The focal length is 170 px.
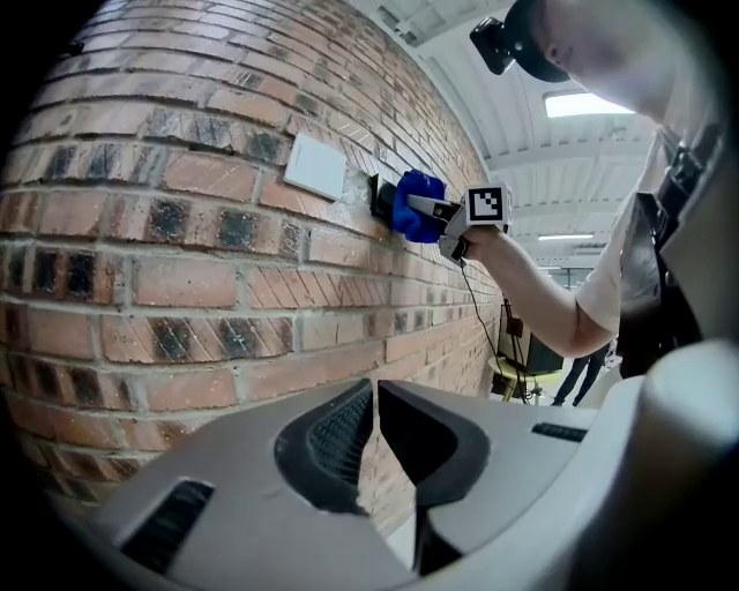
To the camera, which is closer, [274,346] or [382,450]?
[274,346]

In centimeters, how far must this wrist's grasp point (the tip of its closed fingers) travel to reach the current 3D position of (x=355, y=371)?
20.3

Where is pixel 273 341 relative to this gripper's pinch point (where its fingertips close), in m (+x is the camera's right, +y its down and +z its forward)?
(-0.131, 0.005, 0.087)

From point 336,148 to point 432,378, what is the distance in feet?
2.115

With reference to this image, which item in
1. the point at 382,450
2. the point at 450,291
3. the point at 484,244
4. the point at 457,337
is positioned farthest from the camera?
the point at 457,337

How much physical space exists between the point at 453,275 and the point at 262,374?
61.7cm

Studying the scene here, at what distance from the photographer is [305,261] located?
8.83 inches

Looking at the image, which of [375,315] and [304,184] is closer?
[304,184]

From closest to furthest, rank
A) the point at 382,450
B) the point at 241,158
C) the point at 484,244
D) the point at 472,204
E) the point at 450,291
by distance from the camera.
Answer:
the point at 241,158, the point at 472,204, the point at 484,244, the point at 382,450, the point at 450,291

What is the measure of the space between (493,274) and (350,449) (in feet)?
1.120

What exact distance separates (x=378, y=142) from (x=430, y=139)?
1.128 feet

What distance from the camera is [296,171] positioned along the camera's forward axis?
194 mm

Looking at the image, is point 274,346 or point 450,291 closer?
point 274,346

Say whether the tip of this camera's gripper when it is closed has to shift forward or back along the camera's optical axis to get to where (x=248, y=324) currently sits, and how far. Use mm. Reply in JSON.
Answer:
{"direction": "forward", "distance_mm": 66}

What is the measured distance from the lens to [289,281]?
0.690ft

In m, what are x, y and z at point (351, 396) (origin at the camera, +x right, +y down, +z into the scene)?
(-0.011, 0.053, 0.083)

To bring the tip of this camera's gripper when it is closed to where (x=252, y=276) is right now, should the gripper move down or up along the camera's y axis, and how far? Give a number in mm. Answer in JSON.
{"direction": "up", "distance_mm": 74}

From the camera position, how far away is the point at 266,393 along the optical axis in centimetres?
18.8

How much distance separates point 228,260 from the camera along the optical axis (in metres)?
0.158

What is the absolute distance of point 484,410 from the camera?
2.39 inches

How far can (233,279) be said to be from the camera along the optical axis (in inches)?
6.44

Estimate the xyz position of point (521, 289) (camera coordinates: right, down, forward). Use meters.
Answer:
(0.262, -0.009, 0.252)

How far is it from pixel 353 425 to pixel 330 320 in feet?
0.612

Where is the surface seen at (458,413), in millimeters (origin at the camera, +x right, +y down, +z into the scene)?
(37, 51, 61)

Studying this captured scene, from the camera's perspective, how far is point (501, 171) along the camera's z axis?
5.299 ft

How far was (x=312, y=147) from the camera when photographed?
205 millimetres

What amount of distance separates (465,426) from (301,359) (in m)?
0.221
